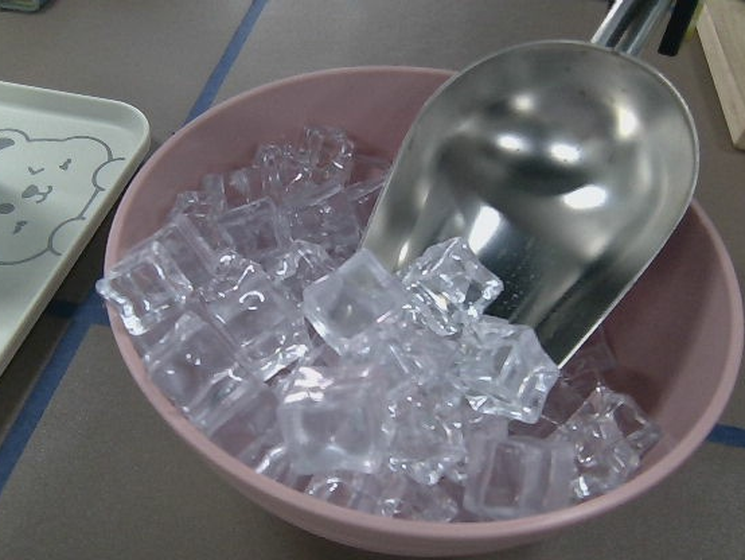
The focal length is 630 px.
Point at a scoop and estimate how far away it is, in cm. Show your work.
Pixel: (554, 154)
Edge pixels: (443, 86), (680, 219)
Apparent span = √((680 - 443)² + (219 - 86)²) = 272 px
Actual span ≈ 9.5 cm
Depth = focal length × actual span / apparent span = 630 × 9.5 / 272 = 22.0 cm
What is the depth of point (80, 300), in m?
0.301
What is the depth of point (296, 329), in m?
0.209
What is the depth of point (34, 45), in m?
0.430
